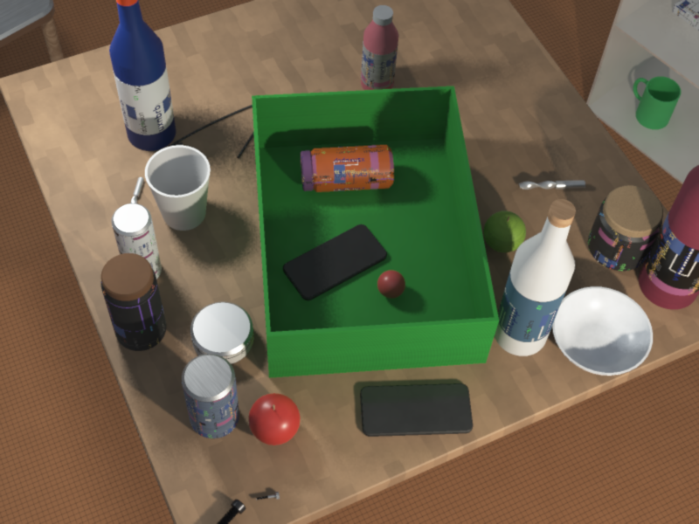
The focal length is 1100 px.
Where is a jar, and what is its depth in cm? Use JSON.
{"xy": [134, 301], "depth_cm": 140.2}
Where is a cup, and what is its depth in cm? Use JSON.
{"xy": [177, 180], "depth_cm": 162.5}
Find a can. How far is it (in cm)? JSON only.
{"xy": [211, 396], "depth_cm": 134.8}
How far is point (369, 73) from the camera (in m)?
1.740
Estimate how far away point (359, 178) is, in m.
1.624
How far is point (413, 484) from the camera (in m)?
2.197
